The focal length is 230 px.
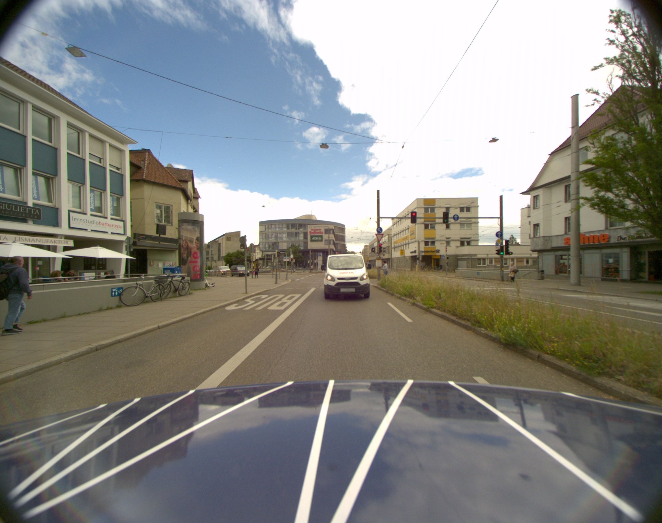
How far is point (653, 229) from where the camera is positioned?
38.2 feet

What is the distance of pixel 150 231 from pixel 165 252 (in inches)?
79.3

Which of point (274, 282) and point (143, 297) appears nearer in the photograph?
point (143, 297)

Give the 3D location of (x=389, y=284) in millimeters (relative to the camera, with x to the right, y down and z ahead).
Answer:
(2976, 1081, 12072)

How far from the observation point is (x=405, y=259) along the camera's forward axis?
5663cm

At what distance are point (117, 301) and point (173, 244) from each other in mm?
15180

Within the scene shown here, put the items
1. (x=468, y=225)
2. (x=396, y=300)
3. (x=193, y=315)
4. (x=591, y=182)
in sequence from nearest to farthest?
(x=193, y=315) → (x=396, y=300) → (x=591, y=182) → (x=468, y=225)

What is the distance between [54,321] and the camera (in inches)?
245

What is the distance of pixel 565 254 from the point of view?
71.0ft

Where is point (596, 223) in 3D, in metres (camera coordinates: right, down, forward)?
(21.93, -3.37, 19.29)

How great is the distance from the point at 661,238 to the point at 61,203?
30.6 metres

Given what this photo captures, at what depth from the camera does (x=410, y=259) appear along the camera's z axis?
52.9 m

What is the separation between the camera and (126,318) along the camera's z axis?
690 centimetres

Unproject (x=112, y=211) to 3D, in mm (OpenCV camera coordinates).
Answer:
(-14426, -3433, 15242)

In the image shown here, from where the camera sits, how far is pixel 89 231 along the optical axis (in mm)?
13610

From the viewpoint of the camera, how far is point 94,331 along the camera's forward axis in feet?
18.3

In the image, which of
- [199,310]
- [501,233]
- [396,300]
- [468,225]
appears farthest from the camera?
[468,225]

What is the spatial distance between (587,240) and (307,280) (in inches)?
971

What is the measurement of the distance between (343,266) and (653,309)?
39.9ft

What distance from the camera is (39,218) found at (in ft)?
36.9

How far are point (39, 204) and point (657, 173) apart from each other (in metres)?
30.6

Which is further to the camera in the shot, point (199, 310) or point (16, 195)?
point (16, 195)
